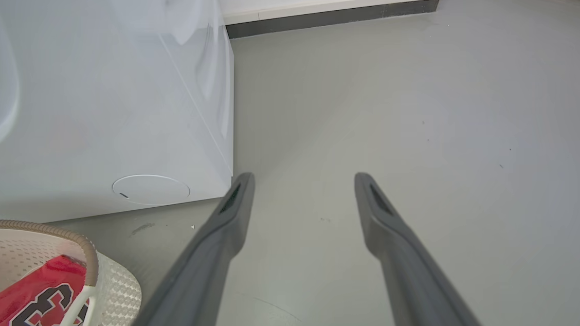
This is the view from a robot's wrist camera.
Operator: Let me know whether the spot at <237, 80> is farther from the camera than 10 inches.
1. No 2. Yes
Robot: 2.
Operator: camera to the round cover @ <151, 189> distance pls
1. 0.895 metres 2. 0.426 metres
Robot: 2.
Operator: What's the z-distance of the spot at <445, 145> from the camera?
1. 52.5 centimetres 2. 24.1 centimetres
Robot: 1.
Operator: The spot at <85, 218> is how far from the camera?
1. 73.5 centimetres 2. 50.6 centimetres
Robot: 2.
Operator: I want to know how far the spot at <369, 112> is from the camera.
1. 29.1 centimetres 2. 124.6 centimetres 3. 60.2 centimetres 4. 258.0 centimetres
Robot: 3.
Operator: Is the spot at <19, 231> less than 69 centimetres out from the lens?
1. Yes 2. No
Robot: 1.
